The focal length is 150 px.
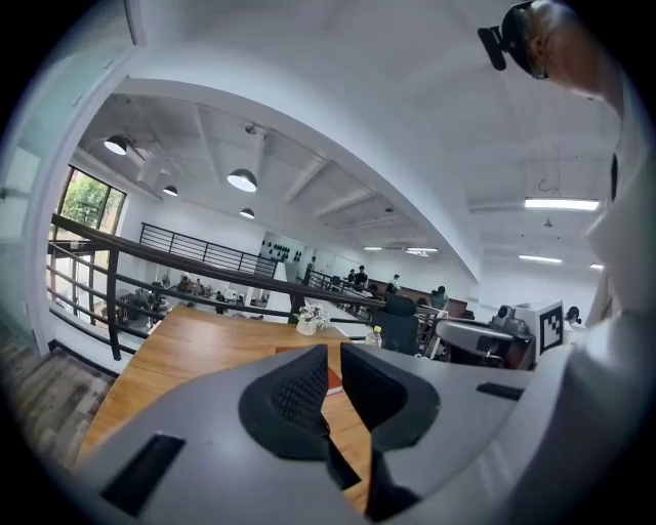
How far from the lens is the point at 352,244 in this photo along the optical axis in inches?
294.96

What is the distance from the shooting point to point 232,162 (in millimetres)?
3707

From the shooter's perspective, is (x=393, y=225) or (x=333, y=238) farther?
(x=333, y=238)

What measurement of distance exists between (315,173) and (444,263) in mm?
5309

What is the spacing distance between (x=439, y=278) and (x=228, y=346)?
20.656 ft

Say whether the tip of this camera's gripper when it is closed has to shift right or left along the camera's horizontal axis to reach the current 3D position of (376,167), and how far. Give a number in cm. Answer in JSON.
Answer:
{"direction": "right", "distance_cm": 44.4}

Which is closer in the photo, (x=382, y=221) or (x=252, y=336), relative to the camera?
(x=252, y=336)

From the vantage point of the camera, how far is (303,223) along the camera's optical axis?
6.602 m

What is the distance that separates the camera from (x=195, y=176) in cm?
405.3

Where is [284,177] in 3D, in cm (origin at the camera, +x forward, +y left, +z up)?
(443.7, 142.7, 276.2)

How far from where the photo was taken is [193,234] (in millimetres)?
4710

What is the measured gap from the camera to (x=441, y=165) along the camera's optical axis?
2.108 meters

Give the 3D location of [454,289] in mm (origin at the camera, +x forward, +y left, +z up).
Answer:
(4532, -4380, -873)

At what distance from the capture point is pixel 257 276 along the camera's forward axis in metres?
0.981

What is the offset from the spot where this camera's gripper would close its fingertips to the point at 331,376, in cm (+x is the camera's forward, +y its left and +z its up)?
(37.0, 0.0, -34.5)

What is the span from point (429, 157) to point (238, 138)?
410.9cm

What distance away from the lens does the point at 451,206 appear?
234.8 centimetres

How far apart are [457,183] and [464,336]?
148.43 inches

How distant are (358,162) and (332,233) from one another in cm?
591.0

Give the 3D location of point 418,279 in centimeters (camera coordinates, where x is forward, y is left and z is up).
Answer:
(549.3, -344.7, -56.7)

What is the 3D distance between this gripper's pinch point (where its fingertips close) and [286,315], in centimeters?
106.5

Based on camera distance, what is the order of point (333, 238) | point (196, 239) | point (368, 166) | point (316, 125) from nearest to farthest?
point (316, 125)
point (368, 166)
point (196, 239)
point (333, 238)

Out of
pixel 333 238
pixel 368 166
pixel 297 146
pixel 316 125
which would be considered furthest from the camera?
pixel 333 238

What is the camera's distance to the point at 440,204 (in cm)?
205.5

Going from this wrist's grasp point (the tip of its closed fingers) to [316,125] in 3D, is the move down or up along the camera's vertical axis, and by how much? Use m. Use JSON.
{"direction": "up", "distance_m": 1.161}

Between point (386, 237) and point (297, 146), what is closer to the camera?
point (297, 146)

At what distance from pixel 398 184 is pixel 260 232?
236.27 inches
